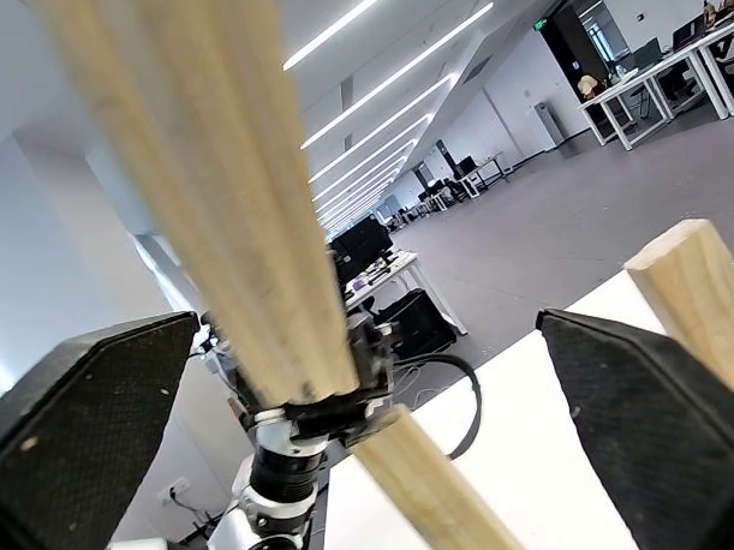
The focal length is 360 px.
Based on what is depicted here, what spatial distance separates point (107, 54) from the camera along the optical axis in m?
0.09

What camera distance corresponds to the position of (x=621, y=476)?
64mm

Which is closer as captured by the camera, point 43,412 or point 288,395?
point 43,412

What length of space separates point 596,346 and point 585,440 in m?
0.02

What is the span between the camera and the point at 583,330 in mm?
77

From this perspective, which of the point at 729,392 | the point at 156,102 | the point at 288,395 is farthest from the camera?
the point at 288,395

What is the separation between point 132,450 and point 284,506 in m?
0.28

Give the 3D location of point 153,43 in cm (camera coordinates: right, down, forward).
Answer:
(-5.0, -5.4, 8.9)

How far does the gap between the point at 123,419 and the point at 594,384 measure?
92 mm

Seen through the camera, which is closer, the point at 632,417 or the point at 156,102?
the point at 632,417

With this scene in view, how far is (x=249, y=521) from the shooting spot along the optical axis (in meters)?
0.30

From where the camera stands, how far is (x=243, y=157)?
10.5 cm

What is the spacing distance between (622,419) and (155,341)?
0.308 ft

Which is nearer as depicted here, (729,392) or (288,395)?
(729,392)

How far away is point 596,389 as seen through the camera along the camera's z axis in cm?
7.1

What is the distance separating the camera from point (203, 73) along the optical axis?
0.305 feet

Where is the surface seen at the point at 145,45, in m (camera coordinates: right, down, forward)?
(-0.052, -0.054, 0.089)

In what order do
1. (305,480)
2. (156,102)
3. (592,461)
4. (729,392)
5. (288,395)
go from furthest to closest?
(305,480) > (288,395) > (156,102) > (592,461) > (729,392)

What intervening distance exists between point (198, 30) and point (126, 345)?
0.07 meters

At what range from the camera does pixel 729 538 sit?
4.2 cm

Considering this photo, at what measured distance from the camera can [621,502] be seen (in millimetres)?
65

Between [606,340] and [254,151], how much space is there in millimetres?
99

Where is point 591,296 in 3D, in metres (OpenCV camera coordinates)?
(0.405, 0.038, 0.654)
